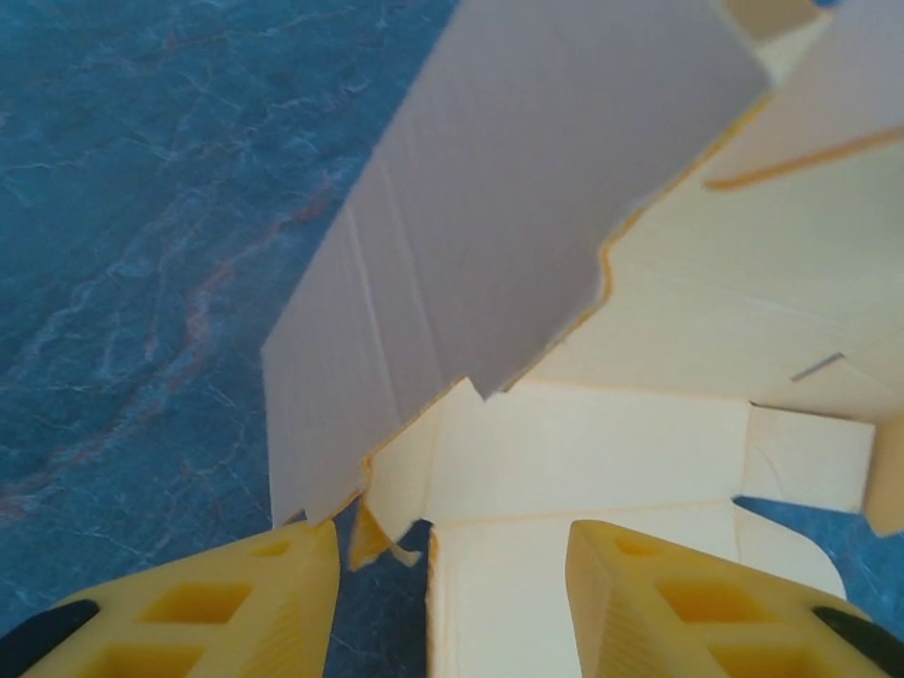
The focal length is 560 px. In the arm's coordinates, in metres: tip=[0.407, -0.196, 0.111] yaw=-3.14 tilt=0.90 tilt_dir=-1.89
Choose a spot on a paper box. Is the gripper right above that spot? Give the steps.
Paper box: at (591, 363)
Going straight down, the gripper lands at: (344, 557)
Offset right in the picture ~ 0.064 m
Offset up in the picture ~ 0.056 m
Picture right, in the arm's axes = (cos(yaw), sin(yaw)) = (cos(-3.14), sin(-3.14)) = (-1.000, -0.002)
Picture up, in the arm's axes = (-sin(yaw), cos(yaw)) = (0.002, -1.000)
Move = offset right * picture right + offset up * picture up = 0.064 * (-1.000, -0.002) + 0.056 * (0.002, -1.000) = (-0.064, -0.056) m
Target = tip + move = (0.407, -0.196) + (-0.064, -0.056) = (0.343, -0.252) m
Length of the move = sqrt((-0.064)**2 + (-0.056)**2) = 0.085 m
Lined up (within 0.02 m)? 0.085 >= 0.02, so no
